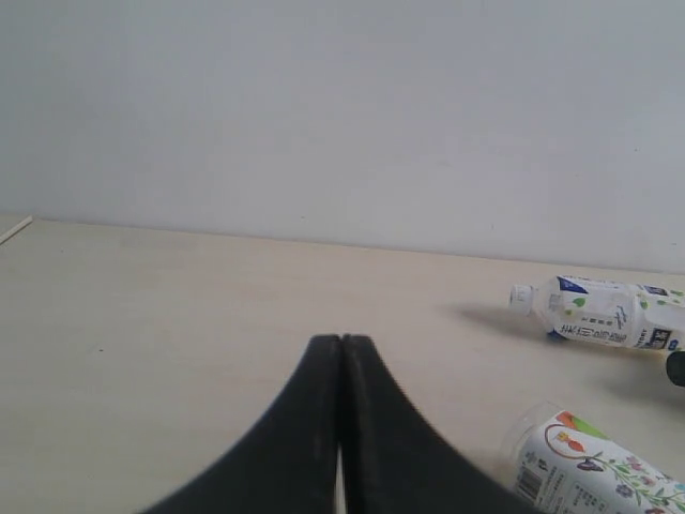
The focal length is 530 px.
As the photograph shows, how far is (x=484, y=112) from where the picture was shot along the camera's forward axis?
2.036ft

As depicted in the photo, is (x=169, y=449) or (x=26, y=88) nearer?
(x=169, y=449)

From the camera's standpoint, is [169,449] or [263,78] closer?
[169,449]

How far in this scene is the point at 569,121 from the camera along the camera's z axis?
0.626m

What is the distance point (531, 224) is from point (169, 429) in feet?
1.652

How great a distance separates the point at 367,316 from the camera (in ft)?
1.805

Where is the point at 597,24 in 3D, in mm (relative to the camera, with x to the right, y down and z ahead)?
(278, -226, 576)

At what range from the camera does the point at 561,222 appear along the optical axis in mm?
687

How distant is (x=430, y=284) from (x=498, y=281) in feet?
0.299

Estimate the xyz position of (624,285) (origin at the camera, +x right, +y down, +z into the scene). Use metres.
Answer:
(0.285, 0.053, 0.534)

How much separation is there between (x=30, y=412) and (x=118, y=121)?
35.6 cm

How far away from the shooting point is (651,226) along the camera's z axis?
690 millimetres

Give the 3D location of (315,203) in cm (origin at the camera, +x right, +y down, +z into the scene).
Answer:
(-3.3, -3.7, 67.5)

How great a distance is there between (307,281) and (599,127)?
0.390m

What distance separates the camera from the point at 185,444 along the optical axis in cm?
37.6

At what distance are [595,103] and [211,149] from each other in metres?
0.456

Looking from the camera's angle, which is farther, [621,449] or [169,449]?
[169,449]

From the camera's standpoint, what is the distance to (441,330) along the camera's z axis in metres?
0.539

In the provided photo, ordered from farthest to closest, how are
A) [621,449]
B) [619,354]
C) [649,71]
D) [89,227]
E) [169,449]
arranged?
[89,227] > [649,71] > [619,354] > [169,449] > [621,449]

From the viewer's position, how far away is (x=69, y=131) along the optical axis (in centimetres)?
63.2

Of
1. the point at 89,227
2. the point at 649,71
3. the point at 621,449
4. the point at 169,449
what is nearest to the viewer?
the point at 621,449

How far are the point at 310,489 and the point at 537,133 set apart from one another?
2.086 feet

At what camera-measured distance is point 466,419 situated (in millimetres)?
426
